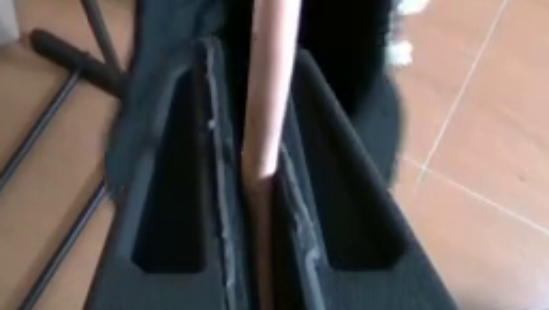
the surface at (43, 73) camera depth: 1.26 m
d(the surface at (43, 73), the surface at (90, 227)): 0.31 m
the surface at (507, 1) depth estimate: 1.36 m
the surface at (90, 227) distance to camera: 1.17 m
the surface at (507, 99) observed depth: 1.30 m
the surface at (430, 31) depth from viewpoint: 1.34 m
